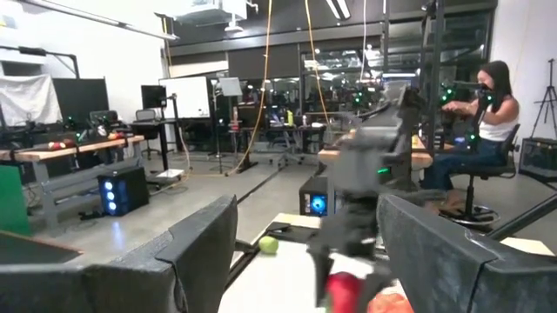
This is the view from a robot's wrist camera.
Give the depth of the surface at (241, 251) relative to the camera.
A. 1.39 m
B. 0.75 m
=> B.
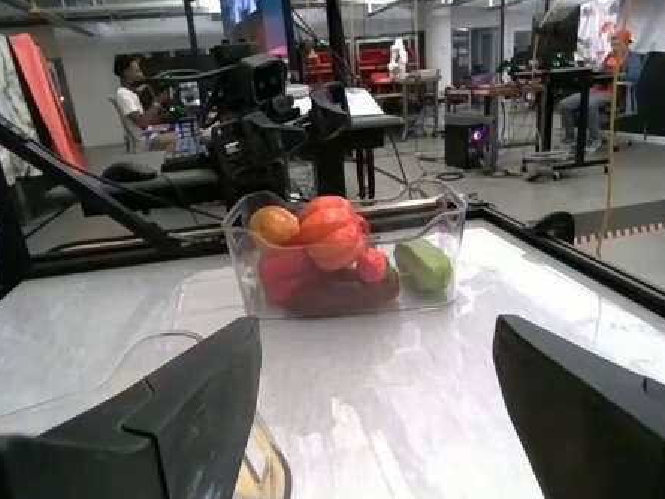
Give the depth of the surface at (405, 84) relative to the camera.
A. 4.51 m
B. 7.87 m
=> A.
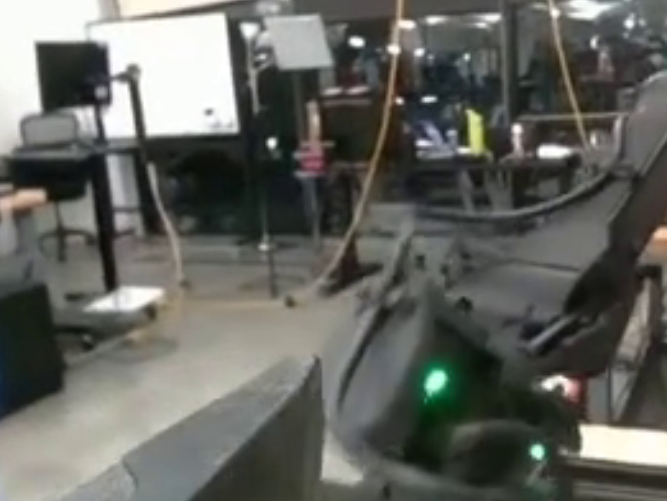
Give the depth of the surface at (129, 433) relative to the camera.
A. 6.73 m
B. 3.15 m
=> B.
